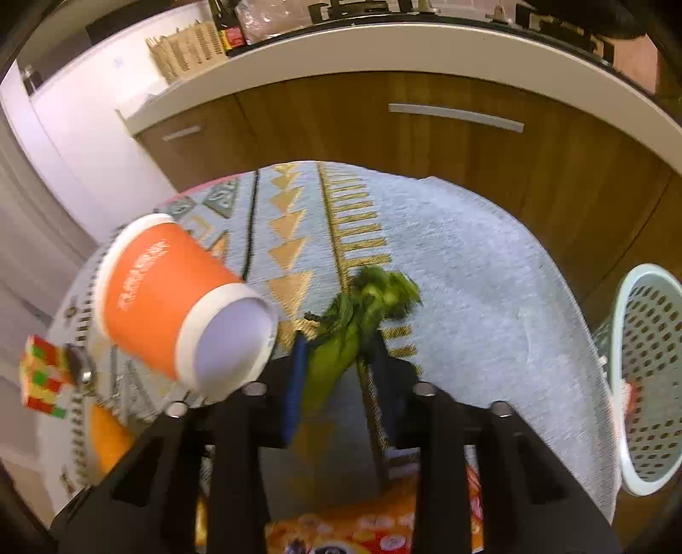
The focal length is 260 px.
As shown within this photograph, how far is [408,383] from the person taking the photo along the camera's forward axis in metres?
0.08

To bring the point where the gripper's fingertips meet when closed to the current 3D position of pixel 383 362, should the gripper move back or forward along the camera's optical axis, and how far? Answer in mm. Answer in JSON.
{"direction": "back", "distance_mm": 35}

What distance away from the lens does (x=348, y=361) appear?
0.356 ft

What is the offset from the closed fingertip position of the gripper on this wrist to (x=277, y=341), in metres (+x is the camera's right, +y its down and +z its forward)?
(-0.033, -0.003, 0.001)

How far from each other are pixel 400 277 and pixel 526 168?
23.5 cm

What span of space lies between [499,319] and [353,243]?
0.09 metres

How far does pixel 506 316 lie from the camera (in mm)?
117

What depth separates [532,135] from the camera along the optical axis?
0.18 meters

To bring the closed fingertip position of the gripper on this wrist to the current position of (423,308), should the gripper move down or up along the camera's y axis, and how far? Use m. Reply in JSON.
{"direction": "up", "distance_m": 0.021}

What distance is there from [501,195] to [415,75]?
176 mm

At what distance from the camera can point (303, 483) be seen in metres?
0.09

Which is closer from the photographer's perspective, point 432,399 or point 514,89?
point 432,399

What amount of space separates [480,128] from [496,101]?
0.131 feet

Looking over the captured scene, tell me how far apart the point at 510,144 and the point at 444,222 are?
0.17 meters

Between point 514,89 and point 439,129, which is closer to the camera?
point 514,89

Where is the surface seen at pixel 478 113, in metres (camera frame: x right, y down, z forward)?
(0.138, -0.163, 0.196)

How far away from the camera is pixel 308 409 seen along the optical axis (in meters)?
0.11

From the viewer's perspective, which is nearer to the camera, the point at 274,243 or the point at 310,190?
the point at 274,243

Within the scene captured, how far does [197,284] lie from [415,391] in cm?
9.0

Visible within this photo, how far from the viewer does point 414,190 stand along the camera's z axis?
0.17 meters

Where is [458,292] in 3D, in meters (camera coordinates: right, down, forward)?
(0.063, 0.008, 0.130)

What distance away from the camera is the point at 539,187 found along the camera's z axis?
0.23m

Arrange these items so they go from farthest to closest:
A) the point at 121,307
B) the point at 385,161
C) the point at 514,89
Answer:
1. the point at 385,161
2. the point at 514,89
3. the point at 121,307

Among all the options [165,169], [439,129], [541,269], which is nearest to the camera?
[541,269]

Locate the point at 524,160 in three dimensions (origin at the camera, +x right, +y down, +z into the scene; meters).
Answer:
(0.202, -0.128, 0.213)

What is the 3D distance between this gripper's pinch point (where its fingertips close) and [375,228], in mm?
74

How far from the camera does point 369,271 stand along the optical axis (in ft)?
0.42
